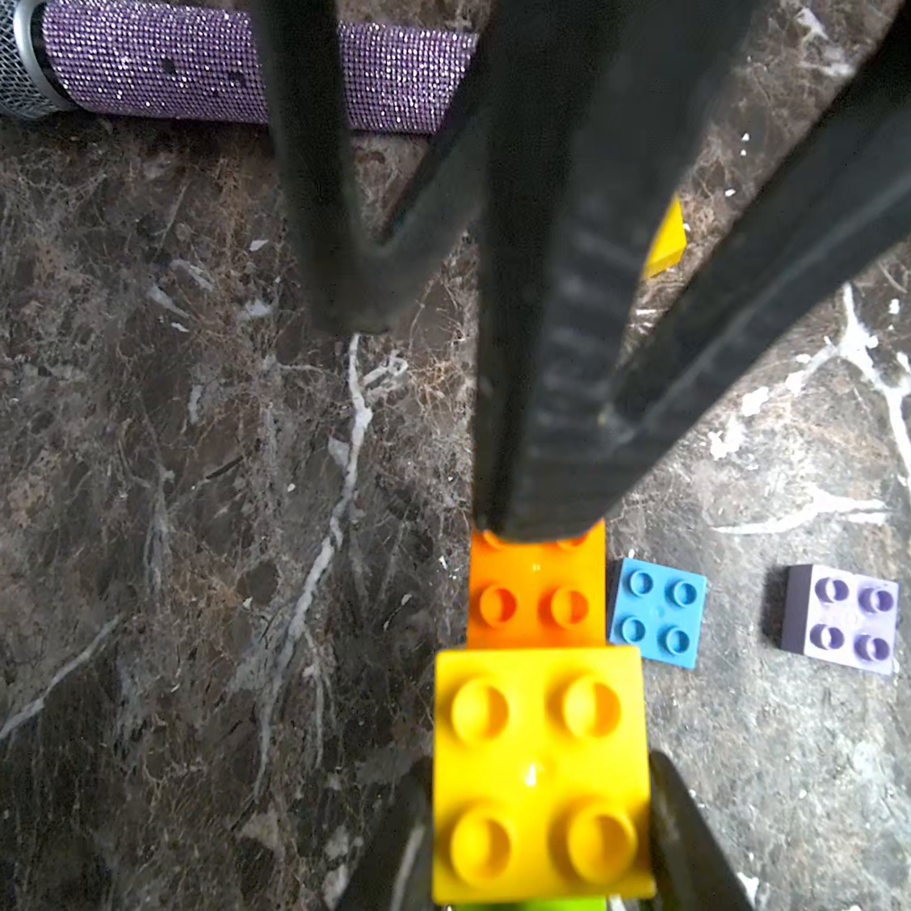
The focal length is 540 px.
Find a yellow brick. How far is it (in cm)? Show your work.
Location: (540, 715)
Opposite edges: (433, 777), (648, 770)
Apparent size = sqrt((648 - 433)^2 + (777 - 770)^2) = 215 px
Real size: about 3.1 cm
Distance from the camera = focal length * real size / apparent size = 540 * 3.1 / 215 = 7.8 cm
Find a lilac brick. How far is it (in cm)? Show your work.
Location: (842, 607)
Opposite edges: (831, 661), (852, 573)
Apparent size = sqrt((852 - 831)^2 + (661 - 573)^2) = 90 px
Real size: about 3.1 cm
Distance from the camera = focal length * real size / apparent size = 540 * 3.1 / 90 = 18.6 cm
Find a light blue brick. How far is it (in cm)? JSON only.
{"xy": [659, 597], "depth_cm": 20.1}
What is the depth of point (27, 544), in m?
0.228
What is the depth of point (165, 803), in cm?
20.8
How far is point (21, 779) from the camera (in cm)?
21.0
